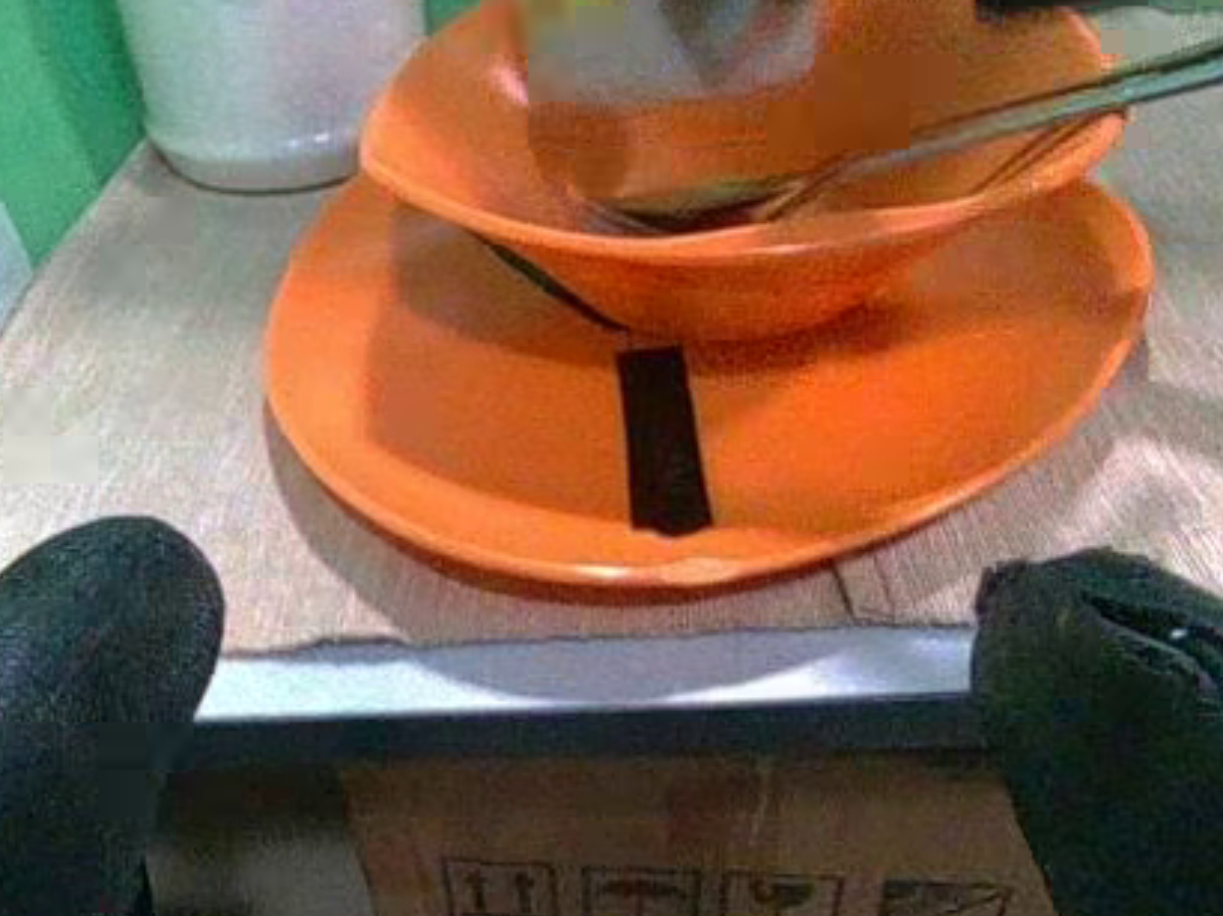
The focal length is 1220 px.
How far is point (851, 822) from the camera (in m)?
0.45
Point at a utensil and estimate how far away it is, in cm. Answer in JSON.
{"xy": [663, 207], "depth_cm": 35.0}
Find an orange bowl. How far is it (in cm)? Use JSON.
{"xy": [496, 162], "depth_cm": 34.9}
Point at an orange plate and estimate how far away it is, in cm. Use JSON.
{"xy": [436, 392], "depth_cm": 30.9}
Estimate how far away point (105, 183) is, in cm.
43.9
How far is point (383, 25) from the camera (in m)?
0.42
